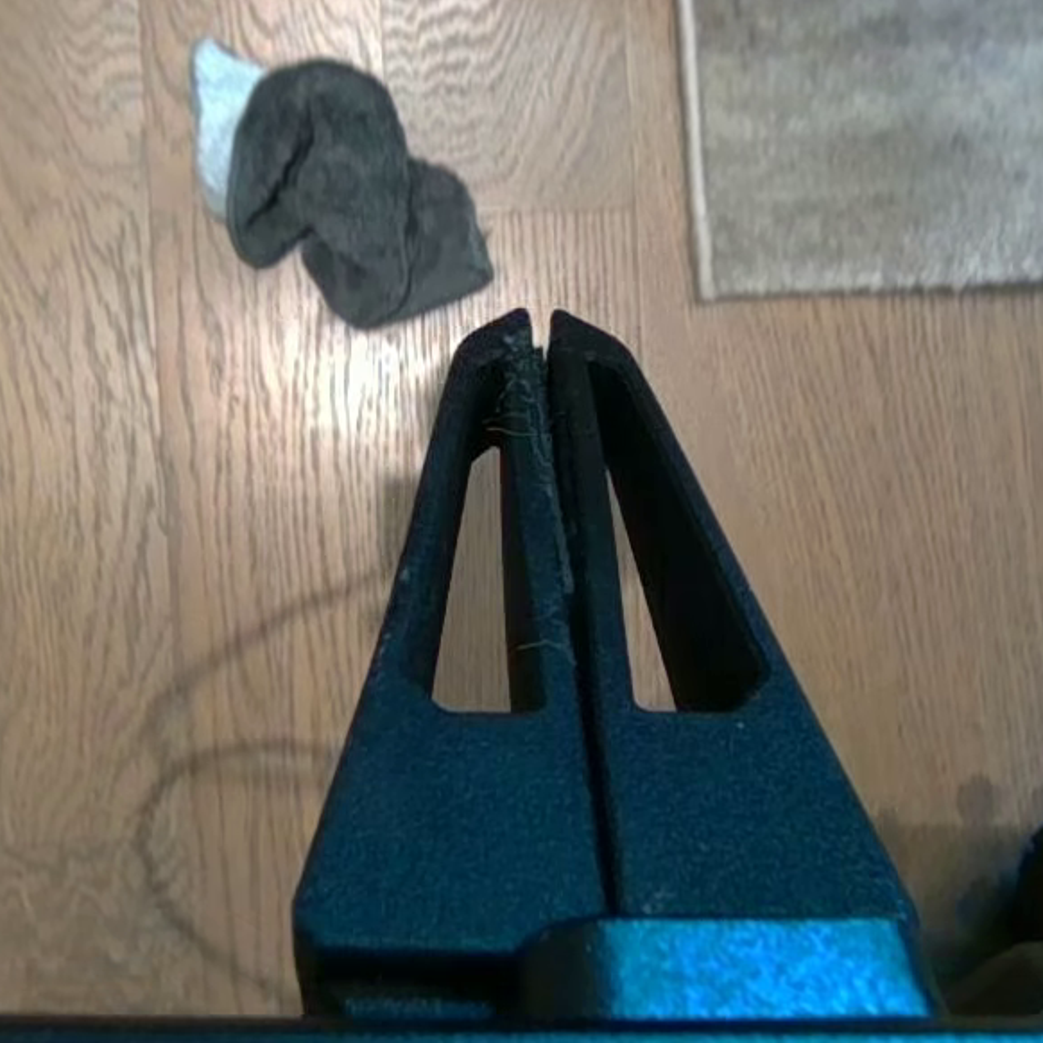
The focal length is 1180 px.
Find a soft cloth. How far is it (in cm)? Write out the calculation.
Position in the image: (332, 189)
Edges: (251, 97), (425, 311)
Size in the image = √((425 - 251)² + (311 - 97)²) = 276 px
Actual size ≈ 13.6 cm
Distance from the camera = focal length · actual size / size in the image = 1180 · 13.6 / 276 = 58.1 cm
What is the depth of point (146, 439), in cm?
61.6
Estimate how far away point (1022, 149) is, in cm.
60.3
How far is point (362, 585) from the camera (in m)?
0.62
